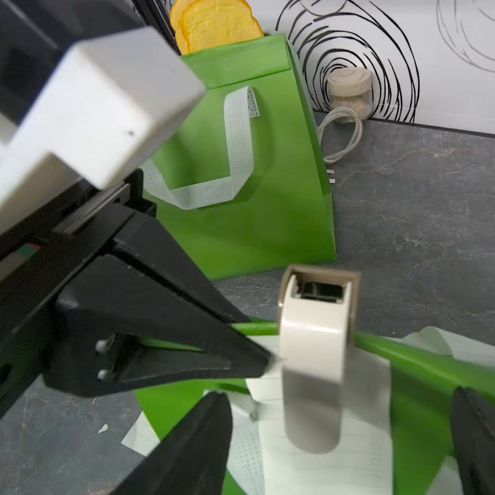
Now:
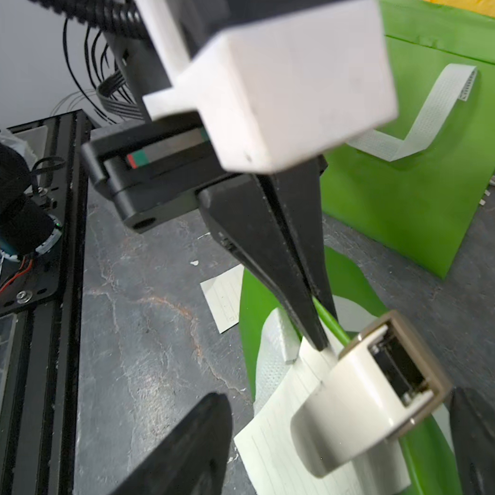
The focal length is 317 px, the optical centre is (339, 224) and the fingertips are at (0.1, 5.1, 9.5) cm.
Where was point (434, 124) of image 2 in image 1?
[245, 147]
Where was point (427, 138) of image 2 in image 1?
[248, 162]
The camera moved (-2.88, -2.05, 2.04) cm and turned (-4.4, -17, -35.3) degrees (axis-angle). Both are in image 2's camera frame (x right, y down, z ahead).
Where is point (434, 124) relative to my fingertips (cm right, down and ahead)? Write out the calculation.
Match in image 1: (245, 147)
Lens distortion: small, but non-square pixels can throw off triangulation
Depth by eye: about 30.2 cm
Right of the camera: about 9.1 cm
Down from the camera: about -8.8 cm
Offset = (right, down, depth) - fingertips = (9.1, -8.8, 30.2) - (0.1, 5.1, 9.5) = (9.0, -13.9, 20.7) cm
If I closed now, would that point be between the fingertips? no
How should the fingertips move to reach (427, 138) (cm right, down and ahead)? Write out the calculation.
Match in image 1: (248, 162)
Lens distortion: small, but non-square pixels can throw off triangulation
Depth by eye: about 31.1 cm
Right of the camera: about 8.6 cm
Down from the camera: about -7.8 cm
Offset = (right, down, depth) - fingertips = (8.6, -7.8, 31.1) - (0.1, 5.1, 9.5) = (8.5, -12.9, 21.6) cm
If I closed now, would that point be between the fingertips? no
